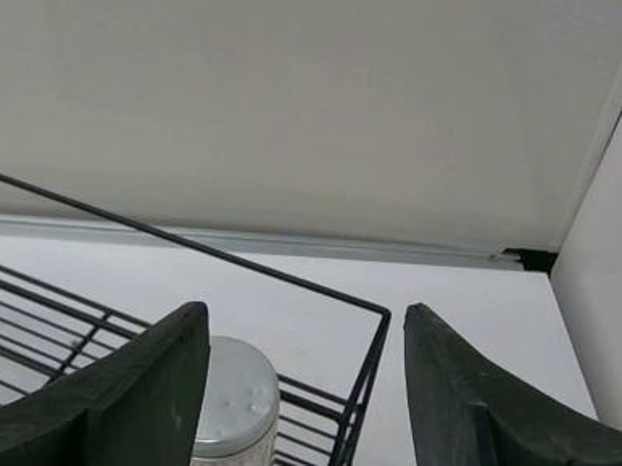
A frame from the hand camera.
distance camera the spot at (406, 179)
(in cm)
72.1 cm
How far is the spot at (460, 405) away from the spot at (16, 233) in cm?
75.9 cm
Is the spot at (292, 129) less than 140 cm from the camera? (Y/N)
Y
